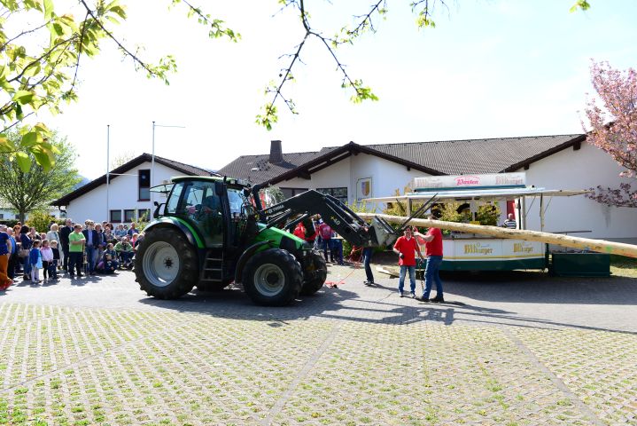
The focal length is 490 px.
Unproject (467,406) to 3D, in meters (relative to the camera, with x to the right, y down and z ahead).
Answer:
(1.31, 1.69, 4.32)

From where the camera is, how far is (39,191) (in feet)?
141

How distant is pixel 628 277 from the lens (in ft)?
47.9

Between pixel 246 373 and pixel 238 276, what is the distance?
4.76 metres

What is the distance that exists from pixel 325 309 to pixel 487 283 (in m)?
6.20

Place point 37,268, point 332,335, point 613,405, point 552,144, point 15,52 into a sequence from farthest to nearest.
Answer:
point 552,144 → point 37,268 → point 332,335 → point 613,405 → point 15,52

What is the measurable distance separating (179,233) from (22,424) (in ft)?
22.2

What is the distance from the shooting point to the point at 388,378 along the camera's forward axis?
509 cm

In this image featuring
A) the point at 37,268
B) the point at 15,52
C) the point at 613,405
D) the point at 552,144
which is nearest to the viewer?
the point at 15,52

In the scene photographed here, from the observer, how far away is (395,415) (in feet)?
13.4

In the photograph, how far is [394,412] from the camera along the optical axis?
13.7 ft

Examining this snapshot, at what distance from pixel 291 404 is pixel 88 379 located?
6.87 ft

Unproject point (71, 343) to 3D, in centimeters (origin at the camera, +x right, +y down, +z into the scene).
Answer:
(-317, 167, 632)

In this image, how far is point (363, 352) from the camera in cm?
613

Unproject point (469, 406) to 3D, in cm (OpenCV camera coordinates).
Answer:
(132, 169, 431)

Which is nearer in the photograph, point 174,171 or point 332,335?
point 332,335

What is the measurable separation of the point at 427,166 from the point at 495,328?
1938 centimetres

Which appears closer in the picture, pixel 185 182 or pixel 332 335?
pixel 332 335

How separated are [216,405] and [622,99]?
2346cm

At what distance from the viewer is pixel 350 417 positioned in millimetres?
4059

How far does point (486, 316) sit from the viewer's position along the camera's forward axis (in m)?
8.98

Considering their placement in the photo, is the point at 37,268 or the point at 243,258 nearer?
the point at 243,258

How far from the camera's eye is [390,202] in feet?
66.2
